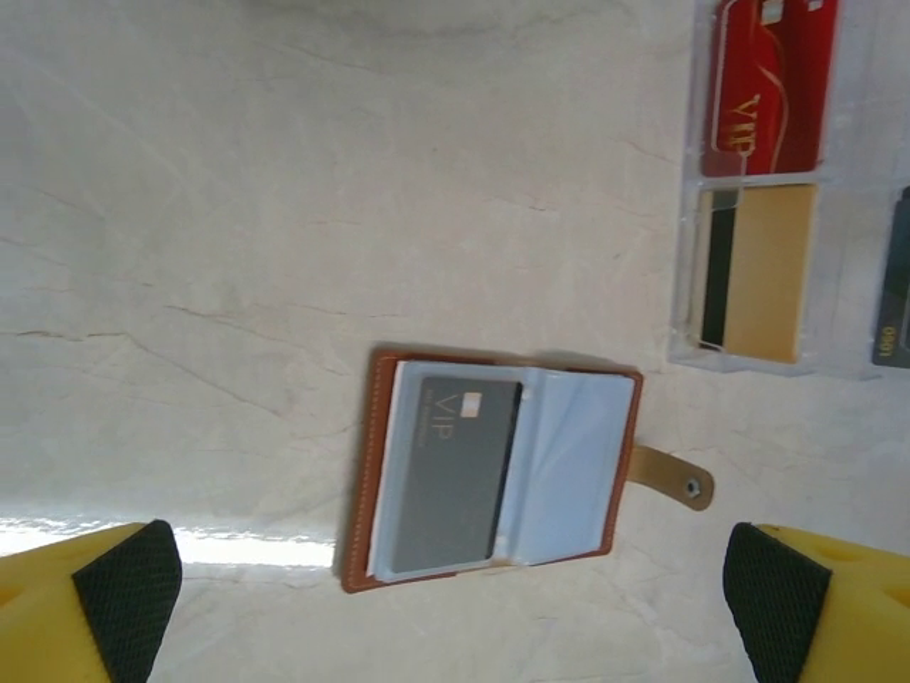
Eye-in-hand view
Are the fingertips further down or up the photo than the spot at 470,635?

up

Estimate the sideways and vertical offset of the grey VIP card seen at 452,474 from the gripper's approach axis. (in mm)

right 2 millimetres, down 86 millimetres

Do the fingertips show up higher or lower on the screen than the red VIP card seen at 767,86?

lower

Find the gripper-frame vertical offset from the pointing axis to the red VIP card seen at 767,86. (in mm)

up 67 millimetres

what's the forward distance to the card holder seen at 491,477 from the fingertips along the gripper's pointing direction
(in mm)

around 134 millimetres

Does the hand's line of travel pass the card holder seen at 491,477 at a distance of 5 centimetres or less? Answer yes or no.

no

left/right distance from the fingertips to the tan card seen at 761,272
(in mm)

right 161 millimetres

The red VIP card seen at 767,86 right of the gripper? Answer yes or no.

yes

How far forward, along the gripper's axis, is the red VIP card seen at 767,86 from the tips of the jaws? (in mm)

around 231 millimetres

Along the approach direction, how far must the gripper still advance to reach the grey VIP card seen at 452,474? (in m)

around 0.126 metres

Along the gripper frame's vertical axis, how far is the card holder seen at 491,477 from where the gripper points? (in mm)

down 94 millimetres

